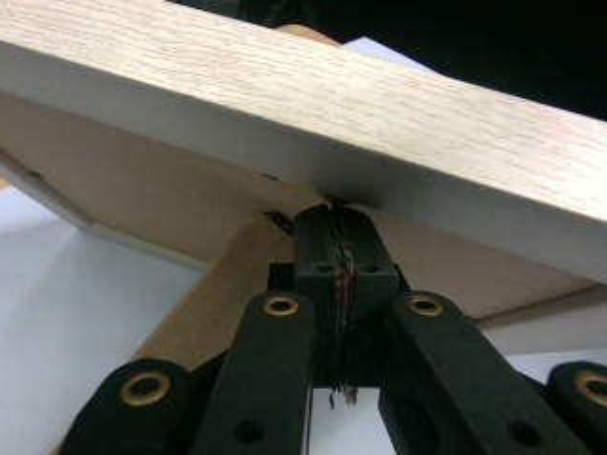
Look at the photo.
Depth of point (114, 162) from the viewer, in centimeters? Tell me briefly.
Point (114, 162) is at a depth of 16.9 centimeters.
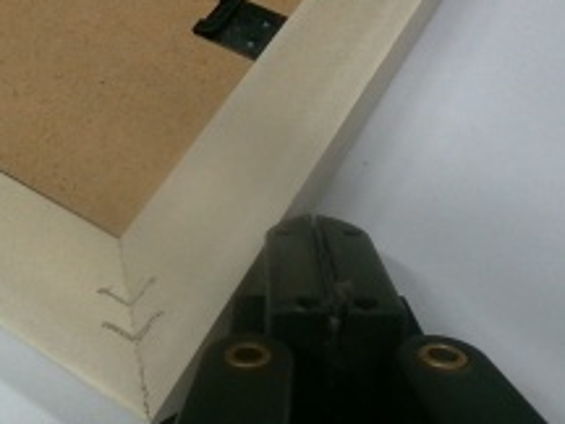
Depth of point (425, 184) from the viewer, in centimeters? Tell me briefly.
Point (425, 184) is at a depth of 12.7 centimeters.
